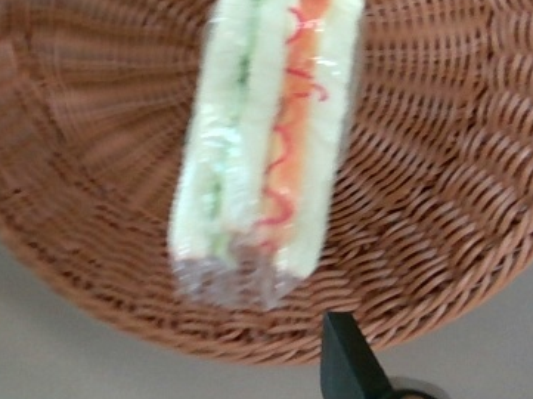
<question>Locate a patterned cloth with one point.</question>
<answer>Can't see any patterned cloth.</answer>
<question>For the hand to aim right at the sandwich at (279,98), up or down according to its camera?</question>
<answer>up</answer>
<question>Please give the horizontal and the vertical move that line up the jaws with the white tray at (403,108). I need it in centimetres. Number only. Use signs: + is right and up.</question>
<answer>White tray not visible.</answer>
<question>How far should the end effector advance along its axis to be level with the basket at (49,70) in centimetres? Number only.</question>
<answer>14.4</answer>
